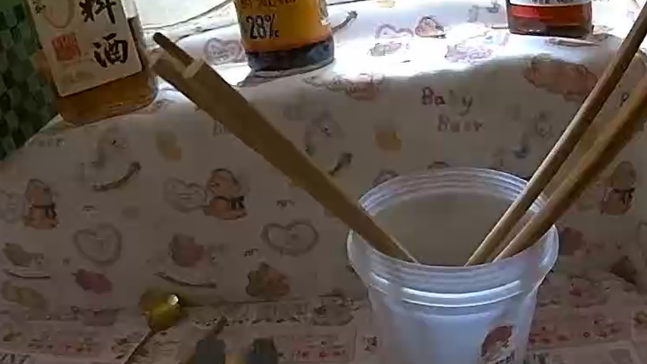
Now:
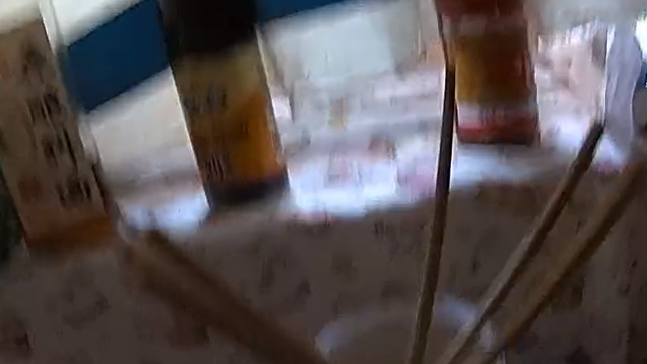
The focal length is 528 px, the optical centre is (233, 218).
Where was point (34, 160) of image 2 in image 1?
[71, 19]
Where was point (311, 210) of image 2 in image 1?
[356, 74]
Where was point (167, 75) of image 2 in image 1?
out of view
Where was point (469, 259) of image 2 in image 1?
[519, 141]
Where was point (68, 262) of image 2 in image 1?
[101, 124]
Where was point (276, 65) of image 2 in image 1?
out of view
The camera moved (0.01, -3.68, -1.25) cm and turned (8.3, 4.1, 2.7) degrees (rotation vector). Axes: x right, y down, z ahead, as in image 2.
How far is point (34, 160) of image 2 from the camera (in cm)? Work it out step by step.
Same point in image 1: (71, 19)
Lens distortion: too large to triangulate
Depth by eye ≈ 32.3 cm
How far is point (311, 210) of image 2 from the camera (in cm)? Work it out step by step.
Same point in image 1: (356, 74)
Lens distortion: too large to triangulate
Depth by eye ≈ 31.5 cm
